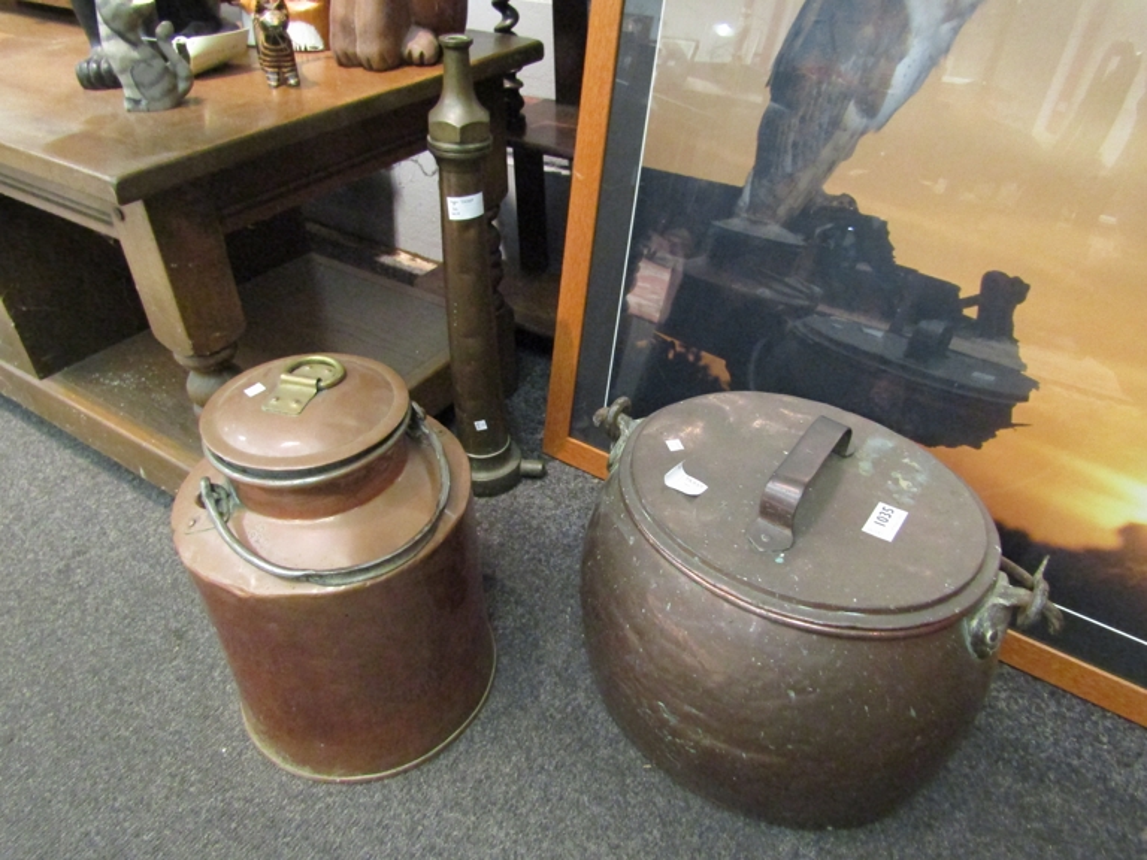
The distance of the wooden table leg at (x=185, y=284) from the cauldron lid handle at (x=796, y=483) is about sixty centimetres.
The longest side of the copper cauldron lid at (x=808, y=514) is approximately thirty-two centimetres.
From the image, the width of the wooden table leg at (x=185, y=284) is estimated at nine centimetres.
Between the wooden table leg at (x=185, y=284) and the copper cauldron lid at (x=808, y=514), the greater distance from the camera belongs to the wooden table leg.
